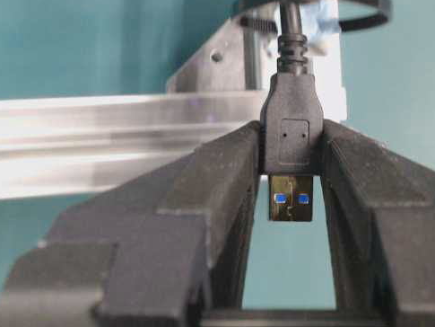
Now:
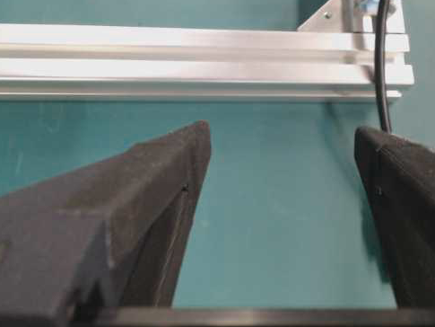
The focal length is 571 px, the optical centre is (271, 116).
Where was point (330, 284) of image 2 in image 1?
out of view
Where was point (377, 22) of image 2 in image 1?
hidden
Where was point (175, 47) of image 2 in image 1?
out of view
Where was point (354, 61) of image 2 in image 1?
hidden
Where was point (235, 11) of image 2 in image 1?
[75, 26]
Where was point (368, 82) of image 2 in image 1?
hidden
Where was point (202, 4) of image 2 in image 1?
[18, 18]
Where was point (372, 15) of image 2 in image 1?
hidden
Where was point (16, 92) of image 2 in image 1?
out of view
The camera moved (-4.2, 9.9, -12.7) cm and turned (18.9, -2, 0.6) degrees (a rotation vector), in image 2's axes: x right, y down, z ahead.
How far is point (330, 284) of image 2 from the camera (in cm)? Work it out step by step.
Same point in image 1: out of view, so can't triangulate
Depth by eye ~ 29.3 cm
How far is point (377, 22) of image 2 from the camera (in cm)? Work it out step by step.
Same point in image 1: hidden, so can't triangulate
Depth by eye ~ 30.4 cm
